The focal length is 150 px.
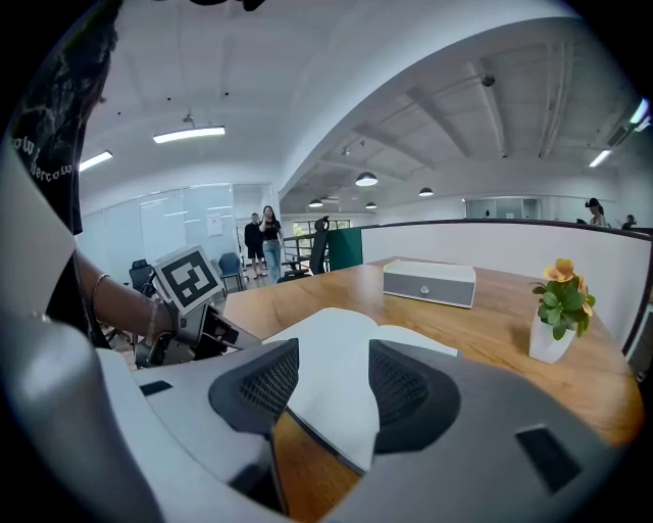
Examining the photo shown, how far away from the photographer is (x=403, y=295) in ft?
1.257

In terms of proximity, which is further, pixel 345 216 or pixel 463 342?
pixel 345 216

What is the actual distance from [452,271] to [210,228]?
11.052 feet

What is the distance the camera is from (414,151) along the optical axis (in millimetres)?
2540

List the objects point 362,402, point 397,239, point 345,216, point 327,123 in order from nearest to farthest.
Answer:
point 362,402 < point 397,239 < point 327,123 < point 345,216

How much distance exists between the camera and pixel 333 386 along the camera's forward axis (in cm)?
15.7

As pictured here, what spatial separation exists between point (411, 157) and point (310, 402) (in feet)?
12.676

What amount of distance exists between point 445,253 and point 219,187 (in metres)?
3.418

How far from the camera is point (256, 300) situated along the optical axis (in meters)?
0.441

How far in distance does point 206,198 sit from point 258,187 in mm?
1035

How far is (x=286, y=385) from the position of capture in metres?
0.082

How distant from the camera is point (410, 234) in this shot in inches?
32.59

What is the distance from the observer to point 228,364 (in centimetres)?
6.0

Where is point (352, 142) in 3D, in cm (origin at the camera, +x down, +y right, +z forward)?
(-217.5, 34.6, 231.6)

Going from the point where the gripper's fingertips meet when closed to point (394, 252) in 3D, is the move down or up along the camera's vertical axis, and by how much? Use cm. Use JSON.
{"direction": "up", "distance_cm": 12.8}

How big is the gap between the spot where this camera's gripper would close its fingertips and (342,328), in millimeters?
181

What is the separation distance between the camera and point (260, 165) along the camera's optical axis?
95.24 inches

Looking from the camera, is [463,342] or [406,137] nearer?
[463,342]

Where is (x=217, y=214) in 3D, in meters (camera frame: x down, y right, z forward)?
(-0.943, -2.150, 2.410)

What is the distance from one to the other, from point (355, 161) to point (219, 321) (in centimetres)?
364.0

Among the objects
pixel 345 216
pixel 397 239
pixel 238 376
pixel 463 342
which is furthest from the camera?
pixel 345 216

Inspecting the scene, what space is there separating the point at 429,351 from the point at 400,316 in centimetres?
26.5

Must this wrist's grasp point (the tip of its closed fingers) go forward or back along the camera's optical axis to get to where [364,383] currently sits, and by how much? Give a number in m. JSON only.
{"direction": "forward", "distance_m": 0.050}

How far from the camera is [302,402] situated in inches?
5.32

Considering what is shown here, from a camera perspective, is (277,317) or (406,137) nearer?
(277,317)

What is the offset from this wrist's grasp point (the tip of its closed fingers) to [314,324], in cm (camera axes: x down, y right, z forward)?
(6.6, -3.0, 18.9)

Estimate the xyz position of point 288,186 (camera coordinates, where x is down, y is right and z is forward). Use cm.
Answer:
(-135.5, -77.7, 245.0)
